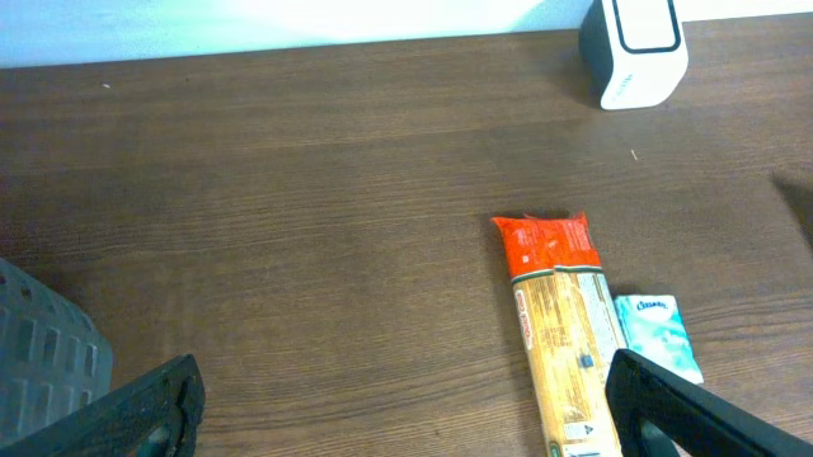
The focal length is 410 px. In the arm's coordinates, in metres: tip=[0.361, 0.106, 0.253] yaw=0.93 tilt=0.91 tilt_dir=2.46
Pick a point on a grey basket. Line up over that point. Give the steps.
Grey basket: pixel (55, 349)
Spot straight below the gripper: (390, 415)
Offset right in the picture ≈ -0.215 m
Offset up in the picture ≈ 0.033 m
Picture right, in the arm's axes = (cos(yaw), sin(yaw)) = (cos(0.93), sin(0.93)) = (0.598, 0.802)
Picture up, in the arm's axes = (-sin(yaw), cos(yaw)) = (-0.802, 0.598)
Move = offset right × picture right + offset up × picture up = -0.215 × (0.598, 0.802) + 0.033 × (-0.802, 0.598) = (-0.155, -0.153) m
New position = tip + move = (0.361, 0.106) + (-0.155, -0.153) = (0.206, -0.047) m
Distance to move = √((-0.155)² + (-0.153)²) = 0.218 m
Lined up to begin with (within 0.02 m)? 0.218 ≥ 0.02, so no
